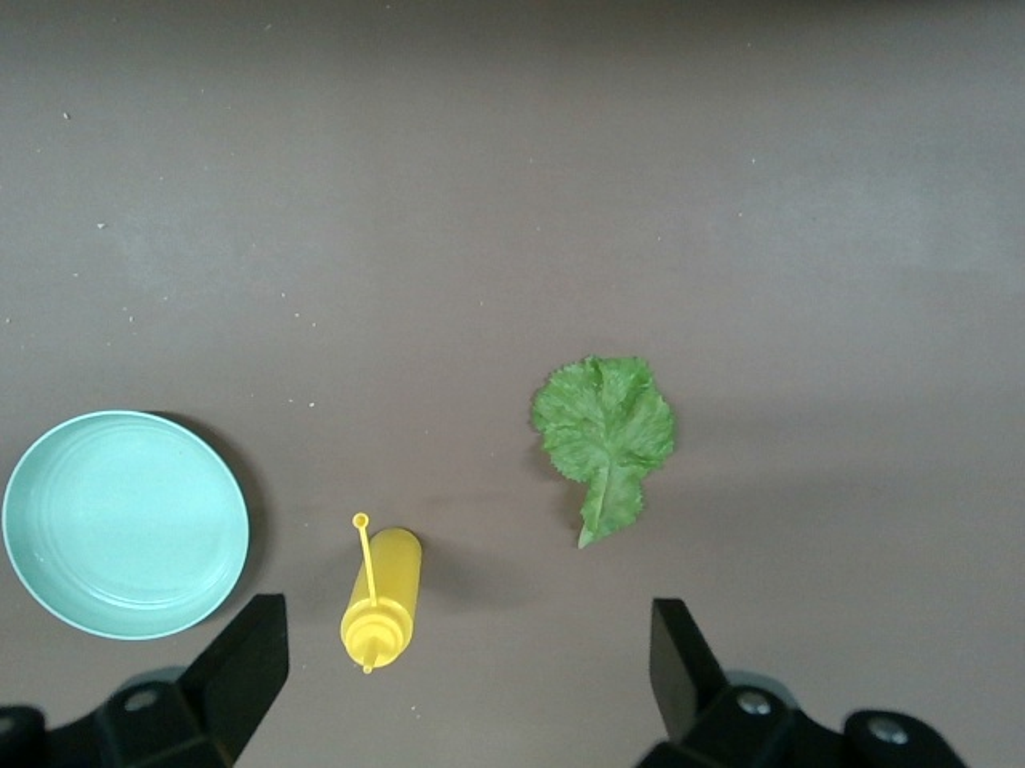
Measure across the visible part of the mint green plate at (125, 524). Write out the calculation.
Real span ≈ 19.8 cm
Edges: (125, 412), (125, 639)
Span in pixels = 639 − 412 = 227 px
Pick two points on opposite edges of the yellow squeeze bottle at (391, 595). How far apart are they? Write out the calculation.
Real span ≈ 4.6 cm
Edges: (352, 591), (417, 599)
Span in pixels = √((417 − 352)² + (599 − 591)²) = 65 px
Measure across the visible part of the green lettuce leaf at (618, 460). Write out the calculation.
Real span ≈ 14.5 cm
Edges: (582, 361), (638, 514)
Span in pixels = √((638 − 582)² + (514 − 361)²) = 163 px
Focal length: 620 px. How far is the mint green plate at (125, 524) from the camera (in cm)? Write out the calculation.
Distance from the camera = focal length × real span ÷ span in pixels = 620 × 19.8 ÷ 227 = 54.1 cm
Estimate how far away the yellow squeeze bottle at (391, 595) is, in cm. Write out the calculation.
Distance from the camera = focal length × real span ÷ span in pixels = 620 × 4.6 ÷ 65 = 43.9 cm
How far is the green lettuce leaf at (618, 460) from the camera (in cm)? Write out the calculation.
Distance from the camera = focal length × real span ÷ span in pixels = 620 × 14.5 ÷ 163 = 55.2 cm
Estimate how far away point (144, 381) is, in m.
0.523
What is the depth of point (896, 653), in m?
0.585
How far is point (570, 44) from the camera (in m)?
0.503
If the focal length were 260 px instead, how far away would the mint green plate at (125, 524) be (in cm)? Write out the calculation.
Distance from the camera = focal length × real span ÷ span in pixels = 260 × 19.8 ÷ 227 = 22.7 cm
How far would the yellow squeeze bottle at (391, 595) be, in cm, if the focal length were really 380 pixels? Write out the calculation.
Distance from the camera = focal length × real span ÷ span in pixels = 380 × 4.6 ÷ 65 = 26.9 cm
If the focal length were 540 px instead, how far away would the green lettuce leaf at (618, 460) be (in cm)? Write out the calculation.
Distance from the camera = focal length × real span ÷ span in pixels = 540 × 14.5 ÷ 163 = 48.0 cm
